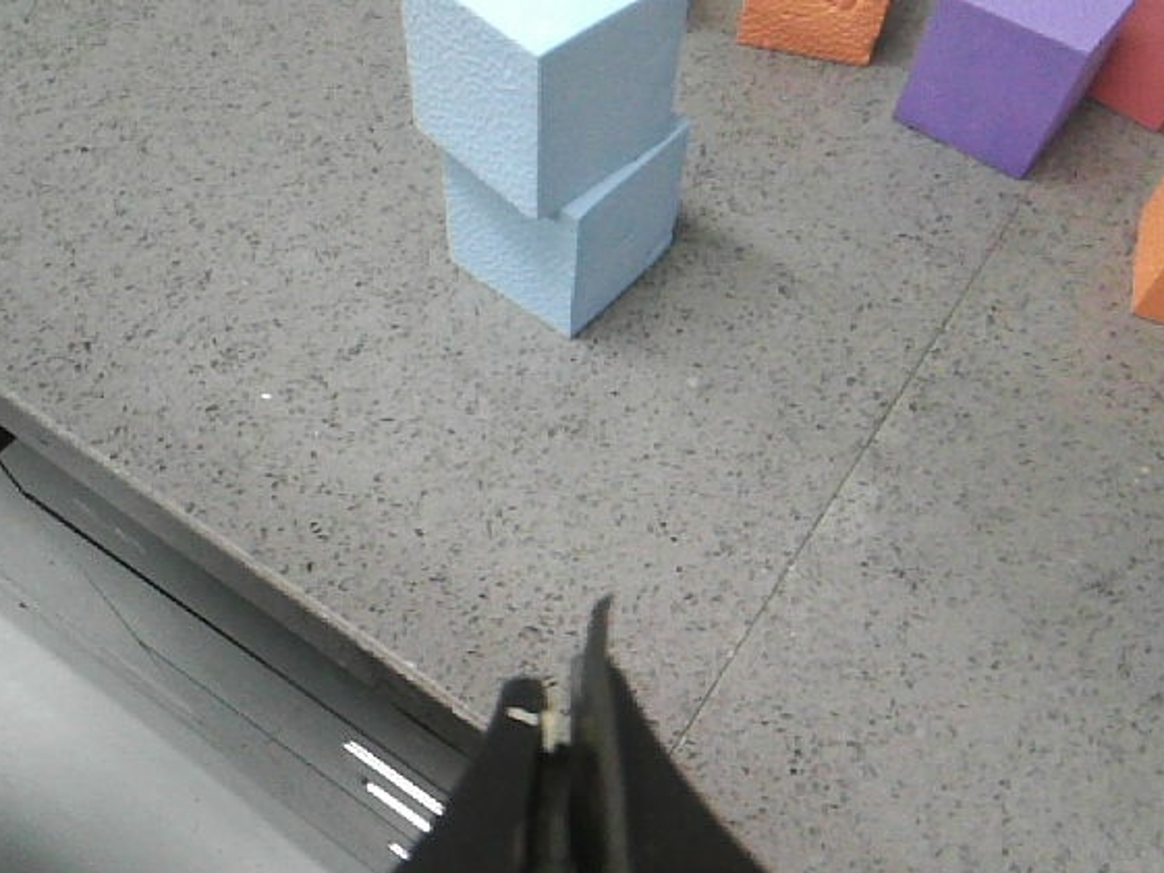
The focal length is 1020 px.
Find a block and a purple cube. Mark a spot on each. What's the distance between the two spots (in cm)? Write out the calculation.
Block: at (542, 94), depth ~ 27.7 cm
Purple cube: at (1003, 71), depth ~ 39.3 cm
Offset across the image ~ 18.2 cm
Depth offset = 39.3 - 27.7 = 11.6 cm
Straight-line distance = sqrt(offset across the image**2 + depth offset**2) = sqrt(18.2**2 + 11.6**2) = 21.6 cm
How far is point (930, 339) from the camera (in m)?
0.37
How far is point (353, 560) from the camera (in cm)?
31.7
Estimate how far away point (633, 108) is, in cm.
31.3
